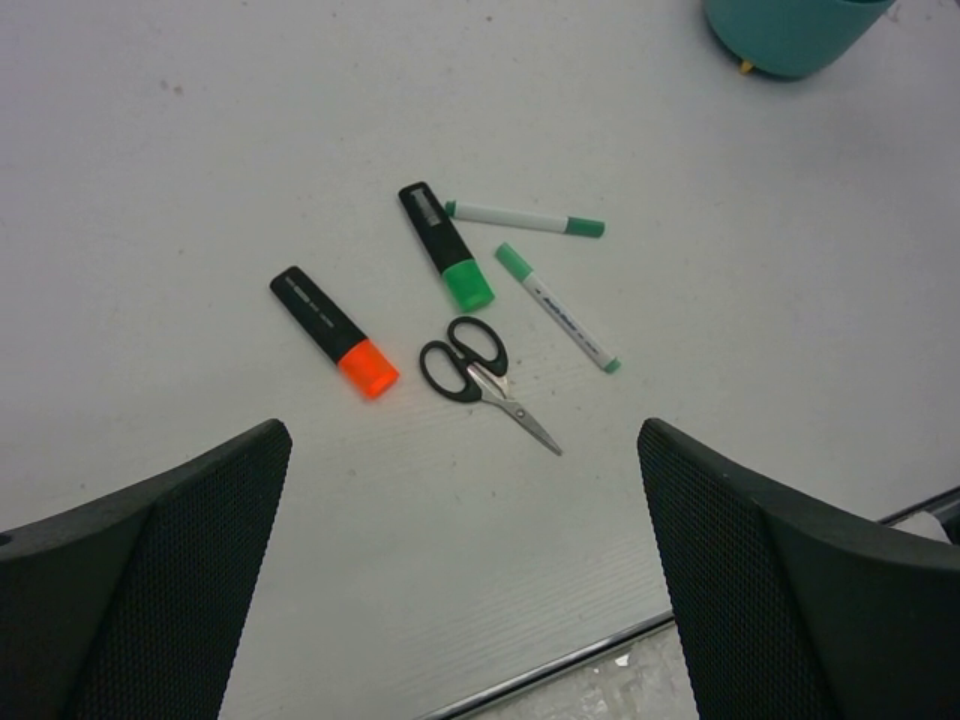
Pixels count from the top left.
Prompt: Hey, the place where the scissors at pixel (485, 375) is: how would the green cap at pixel (468, 285) have to move to get there, in the camera's left/right, up/down and forward/back? (in centimeters)
Response: 1.1 right / 6.2 down / 0.4 back

Prompt: If the gripper fingers can only open to 5 centimeters, is the green cap at pixel (468, 285) narrow enough to fit between them?
Response: yes

